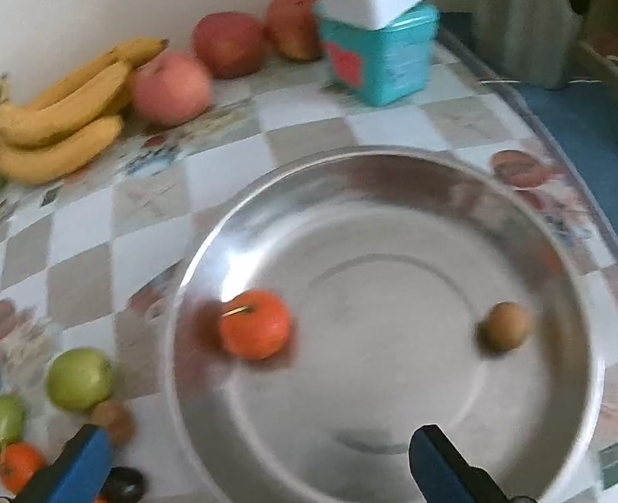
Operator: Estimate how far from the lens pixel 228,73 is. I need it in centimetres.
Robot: The camera is 33.4 cm from pixel 228,73.
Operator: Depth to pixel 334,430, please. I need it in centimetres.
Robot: It's roughly 17.1 cm from the lens.
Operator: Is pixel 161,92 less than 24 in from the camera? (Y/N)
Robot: Y.
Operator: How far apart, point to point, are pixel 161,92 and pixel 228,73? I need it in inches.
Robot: I get 3.3 in.
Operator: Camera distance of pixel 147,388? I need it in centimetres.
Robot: Maybe 19.1 cm.
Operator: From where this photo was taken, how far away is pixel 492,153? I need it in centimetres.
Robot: Roughly 25.8 cm from the viewpoint.
